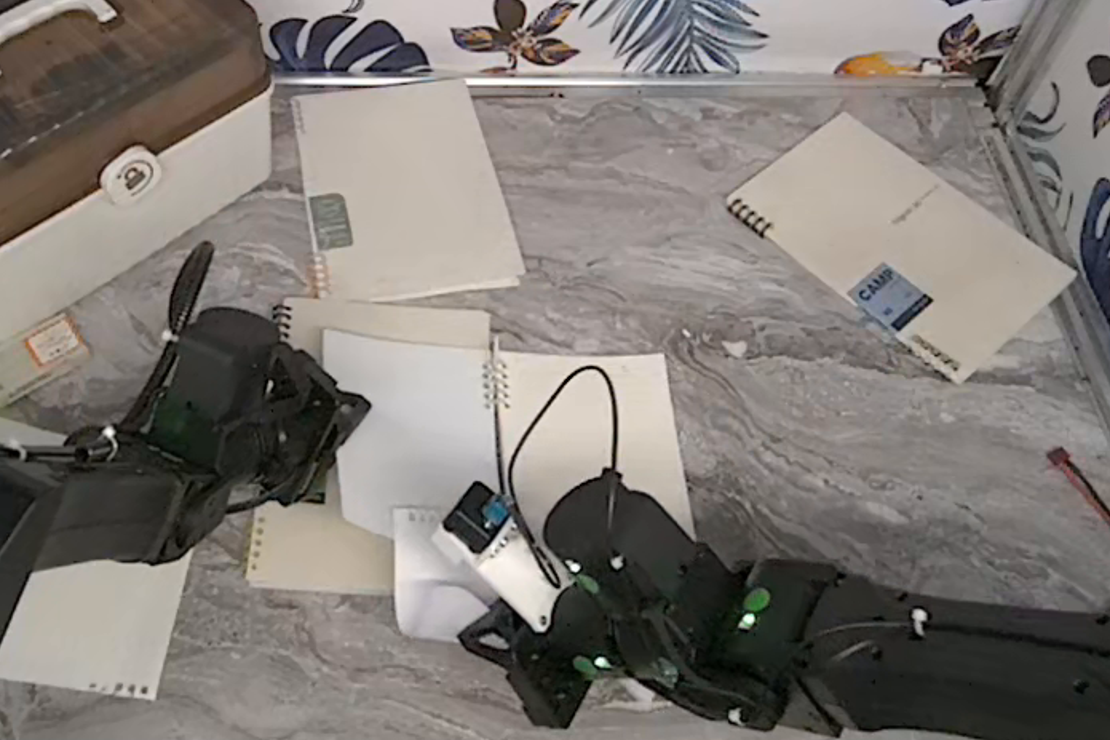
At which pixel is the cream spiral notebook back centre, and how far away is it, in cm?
(400, 197), 114.1 cm
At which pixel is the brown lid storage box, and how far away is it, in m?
(45, 130), 0.919 m
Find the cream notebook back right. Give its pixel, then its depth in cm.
(920, 258), 110.5 cm
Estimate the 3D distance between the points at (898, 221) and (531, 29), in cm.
40.2
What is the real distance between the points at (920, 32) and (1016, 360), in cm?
37.1
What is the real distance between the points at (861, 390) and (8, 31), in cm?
77.9
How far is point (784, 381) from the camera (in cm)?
102.4
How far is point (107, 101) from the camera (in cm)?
93.9
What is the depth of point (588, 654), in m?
0.718
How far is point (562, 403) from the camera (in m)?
0.765
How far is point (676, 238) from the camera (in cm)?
112.3
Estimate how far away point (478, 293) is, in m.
1.076
